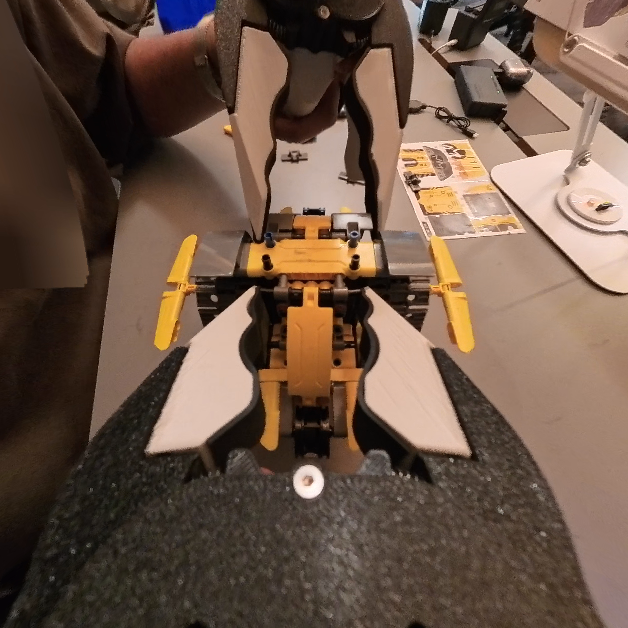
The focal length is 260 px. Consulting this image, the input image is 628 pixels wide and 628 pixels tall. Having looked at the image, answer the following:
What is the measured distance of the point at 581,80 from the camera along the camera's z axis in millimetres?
250

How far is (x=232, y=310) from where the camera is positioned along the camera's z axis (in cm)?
11.0

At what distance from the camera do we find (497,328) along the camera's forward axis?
26.7 cm

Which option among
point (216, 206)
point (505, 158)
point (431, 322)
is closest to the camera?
point (431, 322)

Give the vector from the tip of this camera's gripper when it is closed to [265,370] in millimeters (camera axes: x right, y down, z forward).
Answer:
(-28, 47, 2)

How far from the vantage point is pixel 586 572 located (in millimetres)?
183

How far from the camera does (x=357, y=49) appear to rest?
0.493ft

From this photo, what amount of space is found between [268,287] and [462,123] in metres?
0.47

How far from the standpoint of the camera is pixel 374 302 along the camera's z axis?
0.12 metres

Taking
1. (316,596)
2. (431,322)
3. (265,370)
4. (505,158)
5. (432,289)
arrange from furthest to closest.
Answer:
(505,158)
(431,322)
(432,289)
(265,370)
(316,596)

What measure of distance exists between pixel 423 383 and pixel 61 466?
10.44 inches

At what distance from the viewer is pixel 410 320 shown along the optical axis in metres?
0.16

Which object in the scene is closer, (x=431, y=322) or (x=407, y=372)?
(x=407, y=372)

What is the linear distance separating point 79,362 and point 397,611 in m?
0.29

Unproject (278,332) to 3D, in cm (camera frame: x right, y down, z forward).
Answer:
(-2.2, 1.2, 16.4)

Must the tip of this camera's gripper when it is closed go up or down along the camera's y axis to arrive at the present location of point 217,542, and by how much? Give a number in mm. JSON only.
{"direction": "down", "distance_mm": 53}

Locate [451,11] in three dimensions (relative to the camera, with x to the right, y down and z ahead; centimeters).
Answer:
(33.8, -74.5, 65.0)

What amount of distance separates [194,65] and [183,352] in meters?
0.30

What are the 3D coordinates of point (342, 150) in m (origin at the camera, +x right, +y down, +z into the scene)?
(0.042, -0.245, 0.395)

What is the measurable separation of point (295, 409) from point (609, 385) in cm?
29.6

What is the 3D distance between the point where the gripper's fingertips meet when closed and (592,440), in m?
0.27

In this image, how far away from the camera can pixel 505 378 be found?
0.801ft

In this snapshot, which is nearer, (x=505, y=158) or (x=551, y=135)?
(x=505, y=158)

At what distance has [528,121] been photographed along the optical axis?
1.442ft

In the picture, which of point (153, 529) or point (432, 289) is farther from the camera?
point (432, 289)

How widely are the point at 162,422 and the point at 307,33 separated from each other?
0.20 meters

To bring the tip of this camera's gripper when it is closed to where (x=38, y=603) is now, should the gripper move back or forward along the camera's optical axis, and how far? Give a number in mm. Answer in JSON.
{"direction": "back", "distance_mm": 112}
